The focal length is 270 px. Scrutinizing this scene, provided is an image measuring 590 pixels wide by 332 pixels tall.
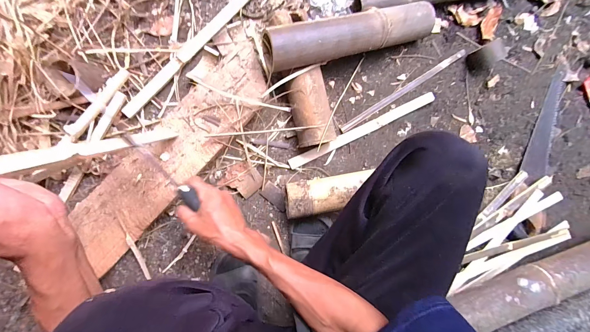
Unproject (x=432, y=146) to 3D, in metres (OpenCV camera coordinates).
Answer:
(0.159, -0.022, 0.315)

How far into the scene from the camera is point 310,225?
0.627 m

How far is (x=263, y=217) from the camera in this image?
0.638 metres

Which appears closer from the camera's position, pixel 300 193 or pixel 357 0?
pixel 300 193

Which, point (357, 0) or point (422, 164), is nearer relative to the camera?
point (422, 164)

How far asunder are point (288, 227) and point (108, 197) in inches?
14.68

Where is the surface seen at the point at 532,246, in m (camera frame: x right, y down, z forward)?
(0.665, 0.225, 0.761)

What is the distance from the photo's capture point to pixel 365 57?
2.150ft

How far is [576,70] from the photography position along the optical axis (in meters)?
0.762

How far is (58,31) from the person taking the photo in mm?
539

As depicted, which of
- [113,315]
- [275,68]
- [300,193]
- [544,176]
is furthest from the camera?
[544,176]

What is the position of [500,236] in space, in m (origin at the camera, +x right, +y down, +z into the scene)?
(0.533, 0.183, 0.707)

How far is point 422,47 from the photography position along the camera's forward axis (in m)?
0.682

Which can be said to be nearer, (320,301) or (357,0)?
(320,301)

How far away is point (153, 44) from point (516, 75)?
90.0cm

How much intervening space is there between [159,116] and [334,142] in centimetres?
38.9

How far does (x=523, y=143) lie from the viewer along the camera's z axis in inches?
29.00

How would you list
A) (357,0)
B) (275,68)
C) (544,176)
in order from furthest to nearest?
(544,176) > (357,0) > (275,68)

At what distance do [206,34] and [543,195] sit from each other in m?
0.908

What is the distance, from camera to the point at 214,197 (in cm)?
42.2

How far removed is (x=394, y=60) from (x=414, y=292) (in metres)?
0.535

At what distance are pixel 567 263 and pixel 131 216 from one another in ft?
3.104

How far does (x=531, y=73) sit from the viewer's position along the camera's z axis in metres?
0.723
